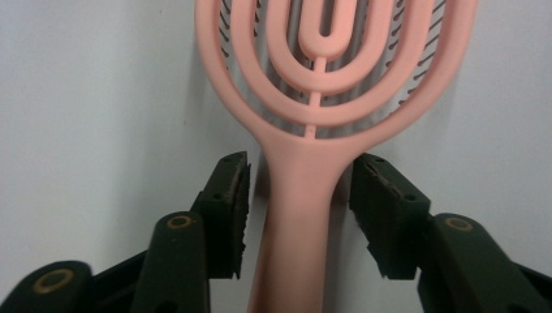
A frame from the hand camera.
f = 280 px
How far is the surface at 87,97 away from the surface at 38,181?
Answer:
About 5 cm apart.
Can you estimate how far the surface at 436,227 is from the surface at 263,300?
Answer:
Just about 5 cm.
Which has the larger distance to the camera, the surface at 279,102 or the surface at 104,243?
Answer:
That would be the surface at 104,243.
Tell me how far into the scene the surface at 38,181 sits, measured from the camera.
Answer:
Approximately 13 cm.
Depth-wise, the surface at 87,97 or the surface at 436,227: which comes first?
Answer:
The nearer one is the surface at 436,227.
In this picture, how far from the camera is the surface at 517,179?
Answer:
It's about 10 cm away.
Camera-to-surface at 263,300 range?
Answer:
8 cm.
